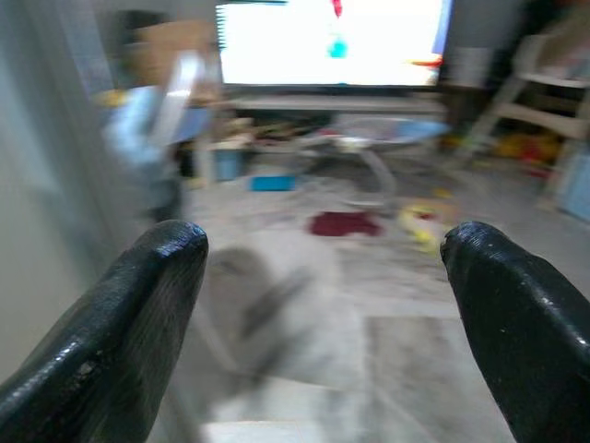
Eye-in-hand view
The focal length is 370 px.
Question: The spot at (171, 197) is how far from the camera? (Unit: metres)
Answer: 0.706 metres

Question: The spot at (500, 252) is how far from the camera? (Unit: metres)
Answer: 0.081 metres

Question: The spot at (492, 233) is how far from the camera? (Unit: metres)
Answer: 0.093 metres

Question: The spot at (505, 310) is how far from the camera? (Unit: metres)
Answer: 0.073 metres

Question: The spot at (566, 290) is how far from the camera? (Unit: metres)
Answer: 0.068 metres

